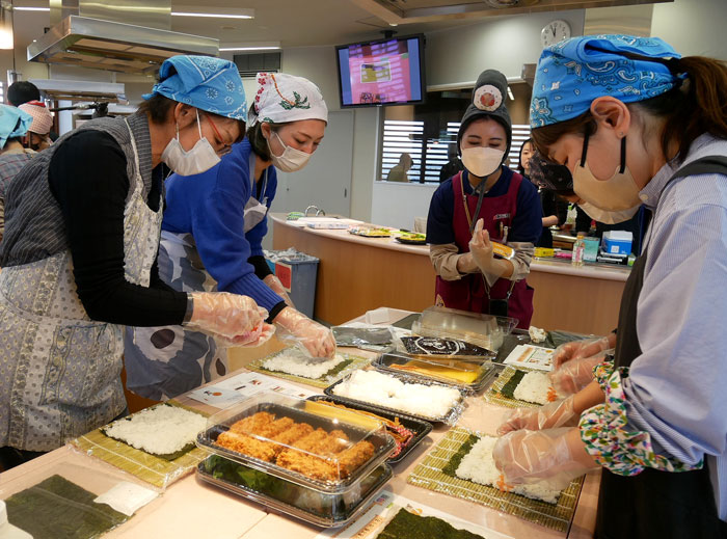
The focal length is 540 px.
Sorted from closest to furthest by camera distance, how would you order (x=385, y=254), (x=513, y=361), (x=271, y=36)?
(x=513, y=361), (x=385, y=254), (x=271, y=36)

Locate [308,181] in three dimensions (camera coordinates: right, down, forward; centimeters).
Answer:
(-95, -154, 944)

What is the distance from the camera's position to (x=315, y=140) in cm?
208

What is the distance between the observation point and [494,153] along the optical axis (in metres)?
2.36

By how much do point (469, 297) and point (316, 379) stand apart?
1.13 meters

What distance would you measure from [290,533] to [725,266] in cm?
85

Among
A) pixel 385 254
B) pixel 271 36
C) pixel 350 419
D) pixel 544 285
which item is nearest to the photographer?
pixel 350 419

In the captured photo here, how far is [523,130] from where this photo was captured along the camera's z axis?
272 inches

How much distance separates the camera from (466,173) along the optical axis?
8.51 ft

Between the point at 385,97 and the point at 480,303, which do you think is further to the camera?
the point at 385,97

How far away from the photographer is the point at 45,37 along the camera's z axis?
242 cm

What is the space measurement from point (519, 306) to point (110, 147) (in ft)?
6.50

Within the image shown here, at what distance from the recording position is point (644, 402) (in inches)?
32.2

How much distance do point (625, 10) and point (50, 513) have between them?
150 inches

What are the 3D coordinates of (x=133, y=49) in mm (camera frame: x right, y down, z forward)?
(-987, -945, 2328)

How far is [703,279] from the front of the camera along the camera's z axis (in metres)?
0.77

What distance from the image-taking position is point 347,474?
3.44 feet

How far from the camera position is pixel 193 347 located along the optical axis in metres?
2.03

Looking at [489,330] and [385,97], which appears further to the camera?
[385,97]

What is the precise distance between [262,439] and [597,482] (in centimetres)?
76

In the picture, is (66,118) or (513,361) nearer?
(513,361)

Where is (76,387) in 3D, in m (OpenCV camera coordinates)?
(-0.76, 0.31, 1.44)

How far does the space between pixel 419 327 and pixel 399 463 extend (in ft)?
3.28
